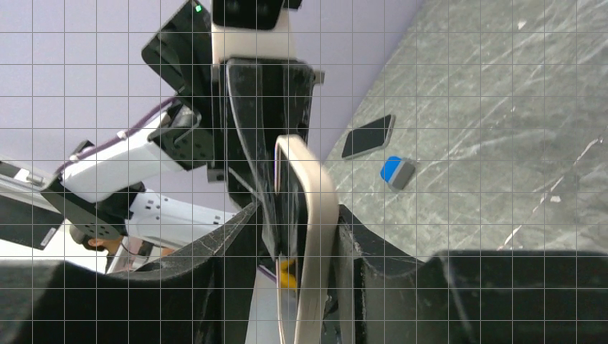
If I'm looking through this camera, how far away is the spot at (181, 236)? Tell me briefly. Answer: In this image, the depth of the spot at (181, 236) is roughly 484 mm.
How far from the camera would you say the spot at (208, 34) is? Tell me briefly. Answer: The spot at (208, 34) lies at roughly 259 mm from the camera.
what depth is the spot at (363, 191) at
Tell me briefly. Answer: In camera coordinates, the spot at (363, 191) has a depth of 574 mm.
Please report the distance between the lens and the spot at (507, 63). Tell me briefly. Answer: The camera is separated from the spot at (507, 63) by 404 mm.
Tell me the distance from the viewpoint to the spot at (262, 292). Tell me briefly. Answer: The spot at (262, 292) lies at roughly 775 mm from the camera.
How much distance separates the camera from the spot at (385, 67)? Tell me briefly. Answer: The z-distance from the camera to the spot at (385, 67) is 720 mm.
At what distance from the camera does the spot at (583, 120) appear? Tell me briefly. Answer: Seen from the camera, the spot at (583, 120) lies at a depth of 293 mm.
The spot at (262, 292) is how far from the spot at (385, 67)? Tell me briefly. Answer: The Euclidean distance from the spot at (385, 67) to the spot at (262, 292) measures 621 mm.
